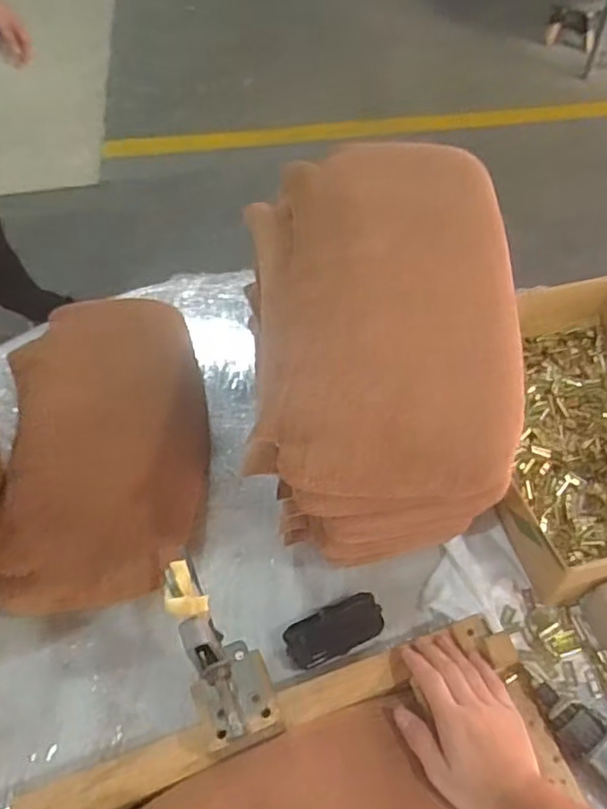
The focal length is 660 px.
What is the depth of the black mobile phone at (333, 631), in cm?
73.8
